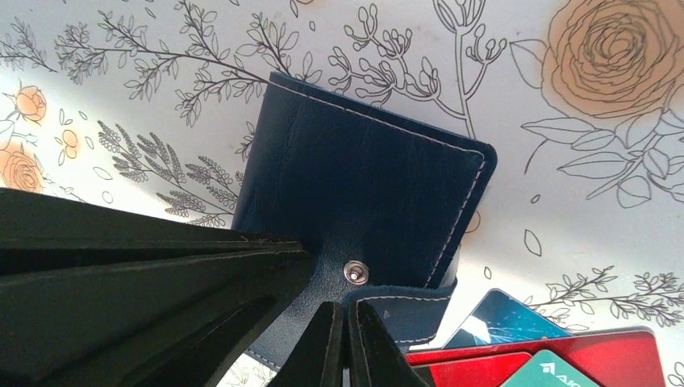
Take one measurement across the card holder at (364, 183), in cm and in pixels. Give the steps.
True span: about 7.5 cm
Edge pixels: (237, 207), (444, 276)
Span in the image = sqrt((444 - 237)^2 + (276 - 207)^2) = 218 px
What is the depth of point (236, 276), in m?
0.084
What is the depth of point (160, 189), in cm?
15.2
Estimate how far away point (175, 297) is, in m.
0.068
